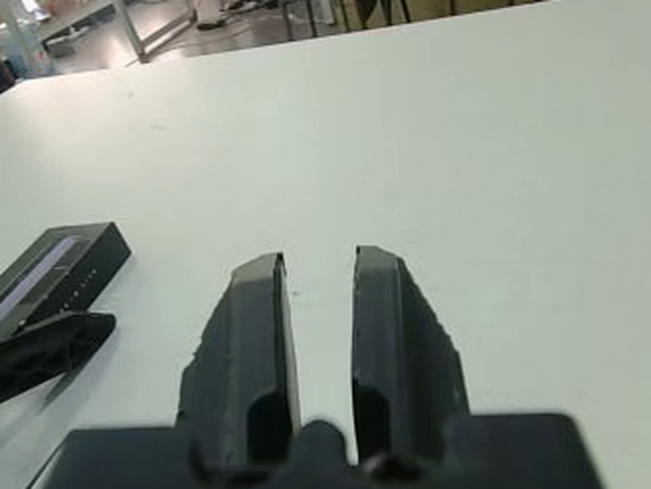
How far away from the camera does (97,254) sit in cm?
37.1

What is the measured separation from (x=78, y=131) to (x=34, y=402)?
0.456 meters

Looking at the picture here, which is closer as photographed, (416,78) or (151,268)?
(151,268)

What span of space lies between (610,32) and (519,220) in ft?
0.935

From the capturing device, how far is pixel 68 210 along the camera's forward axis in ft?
1.630

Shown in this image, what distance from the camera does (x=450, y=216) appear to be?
0.340m

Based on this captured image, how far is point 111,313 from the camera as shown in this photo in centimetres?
34.8

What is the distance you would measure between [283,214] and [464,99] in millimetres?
183

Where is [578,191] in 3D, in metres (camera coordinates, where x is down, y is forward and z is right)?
(-0.029, 0.327, 0.141)

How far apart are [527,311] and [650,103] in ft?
0.707

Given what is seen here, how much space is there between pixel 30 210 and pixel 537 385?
0.455 metres

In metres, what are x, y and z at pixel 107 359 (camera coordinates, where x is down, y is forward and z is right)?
(0.062, 0.312, -0.116)

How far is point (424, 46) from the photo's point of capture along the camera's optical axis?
606 mm

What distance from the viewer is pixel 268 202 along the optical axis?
0.413m

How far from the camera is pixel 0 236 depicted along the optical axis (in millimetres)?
490

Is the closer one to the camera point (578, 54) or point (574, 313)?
point (574, 313)

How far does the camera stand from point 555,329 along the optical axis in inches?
9.69

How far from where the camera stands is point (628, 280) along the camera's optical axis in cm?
26.1

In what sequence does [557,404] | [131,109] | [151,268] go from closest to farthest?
[557,404] < [151,268] < [131,109]

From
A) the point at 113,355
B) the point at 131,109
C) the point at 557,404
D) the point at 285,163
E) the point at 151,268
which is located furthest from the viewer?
the point at 131,109

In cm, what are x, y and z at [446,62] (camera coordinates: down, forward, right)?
(-16.6, 55.0, 11.0)

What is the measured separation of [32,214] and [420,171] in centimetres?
33.7

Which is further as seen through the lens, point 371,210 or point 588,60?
point 588,60
